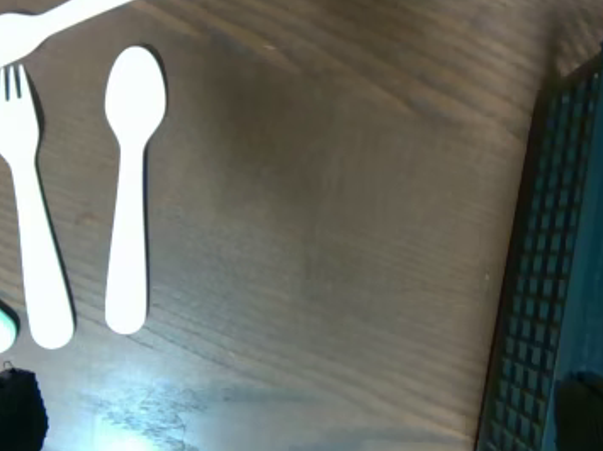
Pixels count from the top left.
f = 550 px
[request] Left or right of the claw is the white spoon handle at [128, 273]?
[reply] left
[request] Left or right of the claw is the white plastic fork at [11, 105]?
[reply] left
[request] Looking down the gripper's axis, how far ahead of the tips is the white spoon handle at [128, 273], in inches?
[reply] 7.7
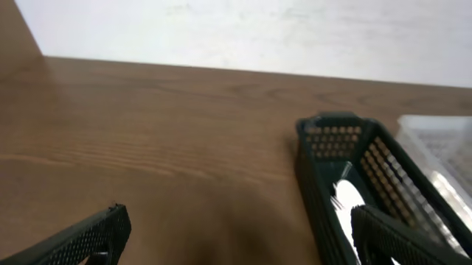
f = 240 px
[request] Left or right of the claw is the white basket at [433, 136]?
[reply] right
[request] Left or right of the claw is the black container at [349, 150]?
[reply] right
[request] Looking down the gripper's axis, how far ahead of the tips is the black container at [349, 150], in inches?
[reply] 10.1
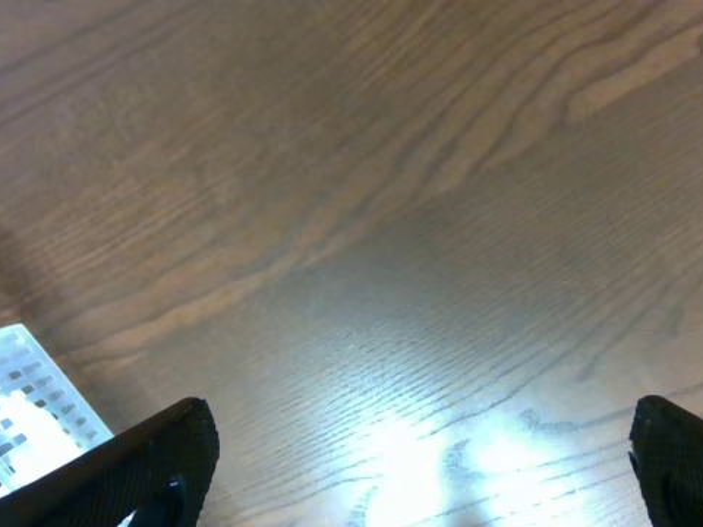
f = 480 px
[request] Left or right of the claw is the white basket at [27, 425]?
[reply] left
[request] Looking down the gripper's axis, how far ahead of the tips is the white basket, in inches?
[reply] 6.8
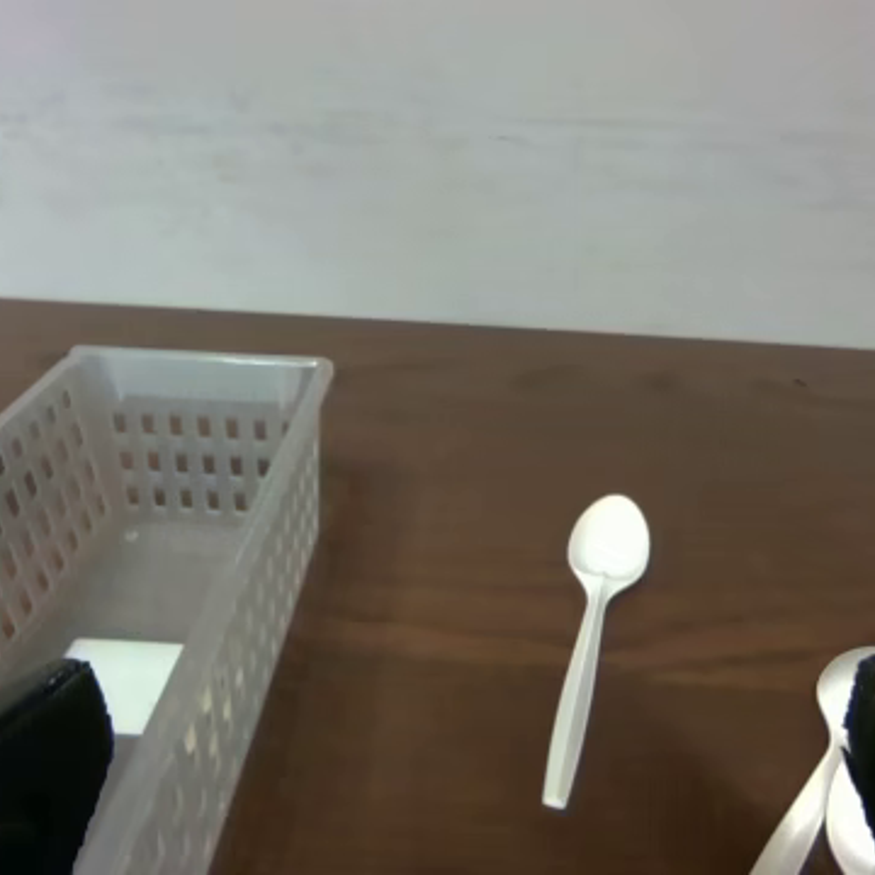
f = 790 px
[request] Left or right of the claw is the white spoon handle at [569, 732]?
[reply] right
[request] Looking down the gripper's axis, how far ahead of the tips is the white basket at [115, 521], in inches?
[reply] 9.8
